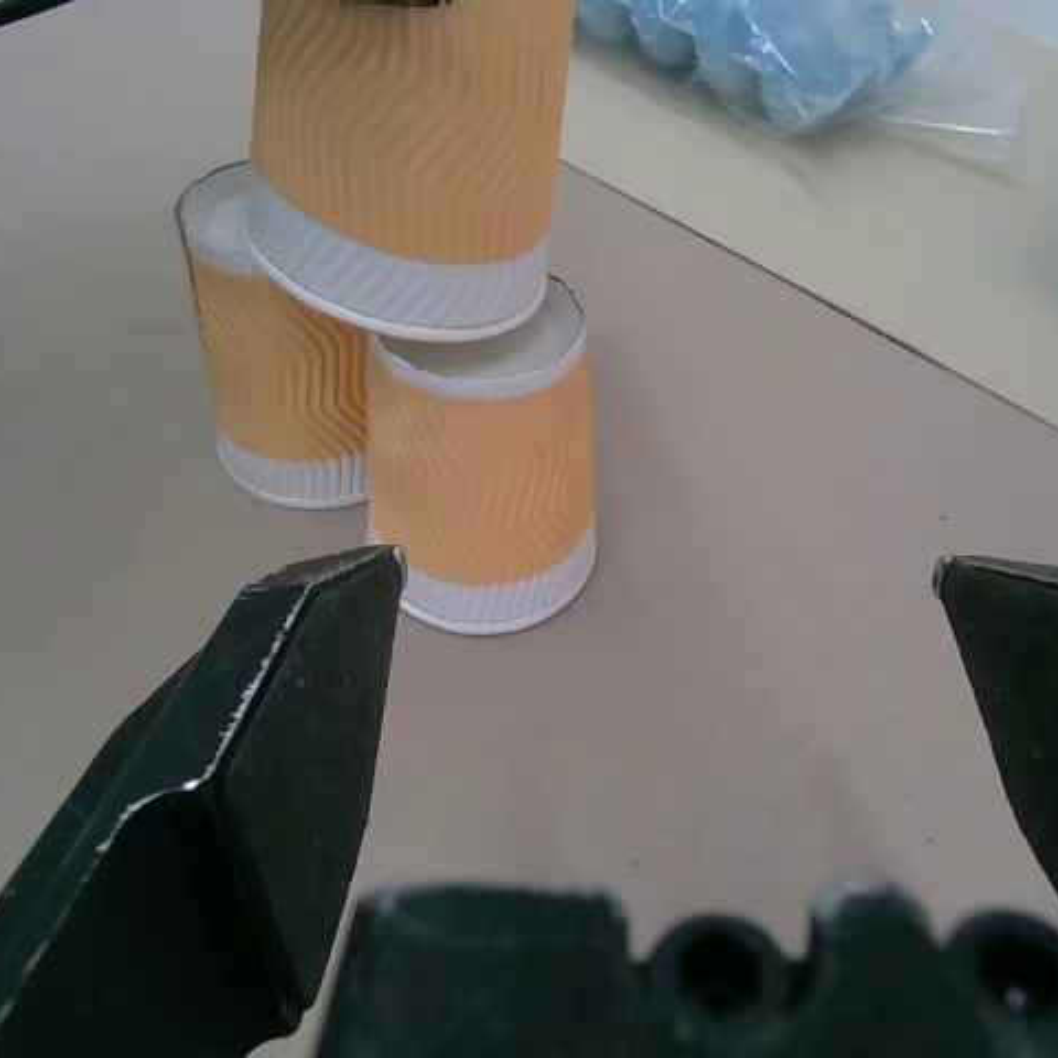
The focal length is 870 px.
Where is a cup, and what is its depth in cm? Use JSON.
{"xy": [481, 424], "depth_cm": 21.4}
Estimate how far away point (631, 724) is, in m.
0.247
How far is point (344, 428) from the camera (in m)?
0.266
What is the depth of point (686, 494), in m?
0.309
